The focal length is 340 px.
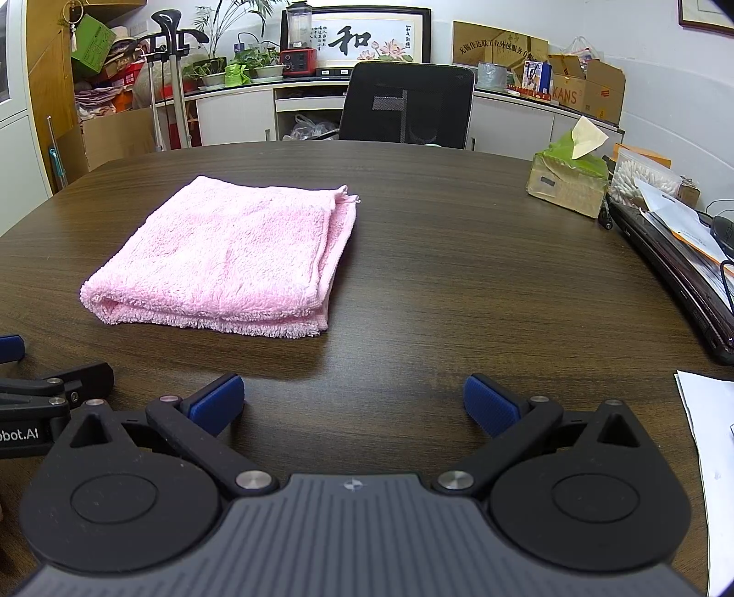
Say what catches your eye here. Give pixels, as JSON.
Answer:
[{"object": "white sheet", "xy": [710, 422]}, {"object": "green tissue box", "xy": [569, 179]}]

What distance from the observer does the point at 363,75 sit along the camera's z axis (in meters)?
0.92

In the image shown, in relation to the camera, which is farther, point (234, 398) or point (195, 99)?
point (195, 99)

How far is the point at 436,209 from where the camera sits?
25.9 cm

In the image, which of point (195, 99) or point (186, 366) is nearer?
point (186, 366)

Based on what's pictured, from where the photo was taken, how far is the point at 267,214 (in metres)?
0.18

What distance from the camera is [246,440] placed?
0.11 m

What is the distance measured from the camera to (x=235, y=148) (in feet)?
1.43

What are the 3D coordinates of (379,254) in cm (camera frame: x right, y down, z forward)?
(1.4, -2.8, 20.3)

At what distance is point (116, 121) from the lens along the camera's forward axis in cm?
112.8

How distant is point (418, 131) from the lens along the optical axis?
93.4 cm

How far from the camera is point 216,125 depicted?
4.346 feet

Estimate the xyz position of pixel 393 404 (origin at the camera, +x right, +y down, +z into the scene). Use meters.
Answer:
(0.014, 0.038, 0.122)

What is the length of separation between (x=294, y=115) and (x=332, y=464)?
1.57 metres

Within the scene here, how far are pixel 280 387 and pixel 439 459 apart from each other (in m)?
0.07

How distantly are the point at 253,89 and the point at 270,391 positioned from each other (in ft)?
4.93

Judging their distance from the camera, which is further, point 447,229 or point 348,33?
point 348,33

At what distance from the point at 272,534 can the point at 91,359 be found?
0.15 metres
